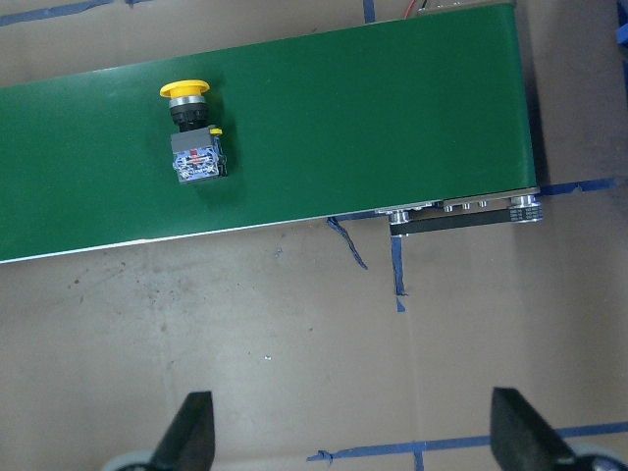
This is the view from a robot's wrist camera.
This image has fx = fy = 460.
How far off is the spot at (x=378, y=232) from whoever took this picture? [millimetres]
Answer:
453 mm.
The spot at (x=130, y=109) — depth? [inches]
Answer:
15.4 in.
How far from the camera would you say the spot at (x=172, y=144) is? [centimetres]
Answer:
37.3 cm.
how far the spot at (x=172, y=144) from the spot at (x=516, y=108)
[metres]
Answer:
0.283 m.
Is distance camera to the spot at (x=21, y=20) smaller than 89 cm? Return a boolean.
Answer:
True
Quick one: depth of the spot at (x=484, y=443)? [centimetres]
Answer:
45.6 cm.
